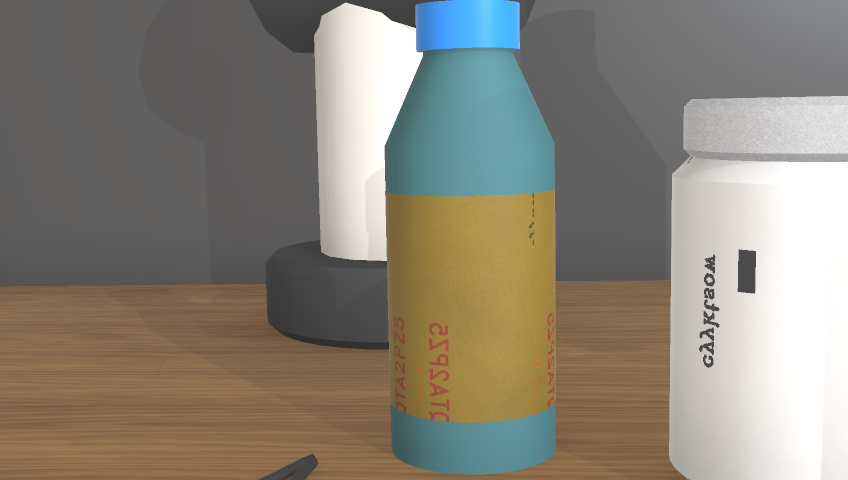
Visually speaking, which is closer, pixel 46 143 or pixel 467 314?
pixel 467 314

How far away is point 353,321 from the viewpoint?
449 mm

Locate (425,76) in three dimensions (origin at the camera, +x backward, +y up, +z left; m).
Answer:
(-0.298, 0.046, 0.000)

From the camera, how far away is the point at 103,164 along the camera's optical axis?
0.624m

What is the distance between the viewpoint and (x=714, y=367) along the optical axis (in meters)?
0.261

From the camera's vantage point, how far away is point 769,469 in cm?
25.3

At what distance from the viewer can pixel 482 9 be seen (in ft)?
0.954

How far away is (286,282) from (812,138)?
0.898 feet

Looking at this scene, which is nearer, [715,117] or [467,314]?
[715,117]

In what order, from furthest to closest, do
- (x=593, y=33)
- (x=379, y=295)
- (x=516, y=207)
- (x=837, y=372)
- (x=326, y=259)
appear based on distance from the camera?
1. (x=593, y=33)
2. (x=326, y=259)
3. (x=379, y=295)
4. (x=516, y=207)
5. (x=837, y=372)

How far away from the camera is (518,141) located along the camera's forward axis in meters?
0.289

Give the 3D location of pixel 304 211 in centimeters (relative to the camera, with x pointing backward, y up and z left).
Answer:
(-62.0, 1.7, 7.0)

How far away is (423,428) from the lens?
300 millimetres

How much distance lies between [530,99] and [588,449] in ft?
0.347

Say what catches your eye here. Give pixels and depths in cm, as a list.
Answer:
- bottle [471,251]: 28.9 cm

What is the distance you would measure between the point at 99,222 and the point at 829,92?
0.429m

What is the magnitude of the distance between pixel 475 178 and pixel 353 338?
0.588 feet

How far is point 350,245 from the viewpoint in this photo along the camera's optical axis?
0.475 m
